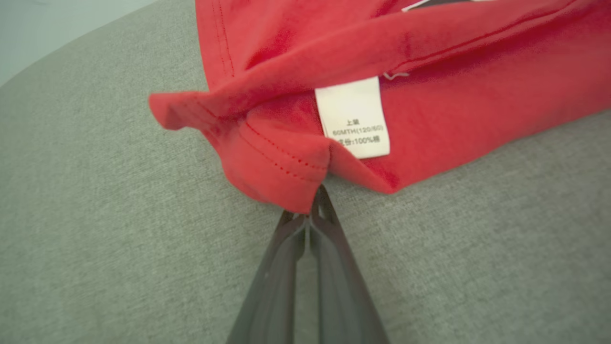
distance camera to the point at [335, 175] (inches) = 3.9
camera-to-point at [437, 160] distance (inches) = 3.7
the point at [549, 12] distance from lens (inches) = 3.6
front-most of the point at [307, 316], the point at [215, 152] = point at [307, 316]
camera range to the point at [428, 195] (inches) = 3.6
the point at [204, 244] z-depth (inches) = 3.9
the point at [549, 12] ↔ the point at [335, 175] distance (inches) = 4.6
